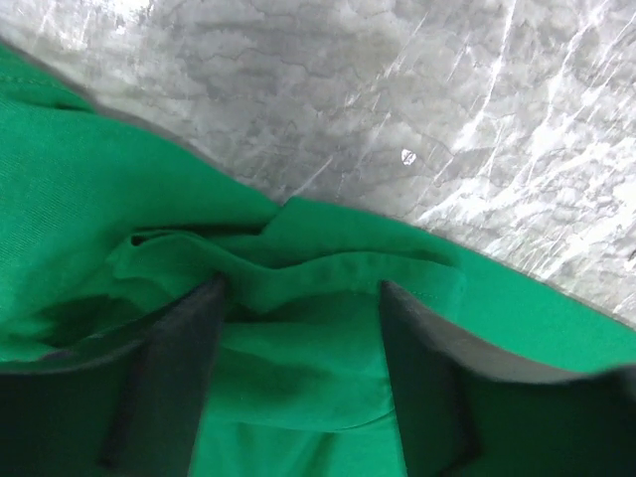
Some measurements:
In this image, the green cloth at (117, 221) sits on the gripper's left.
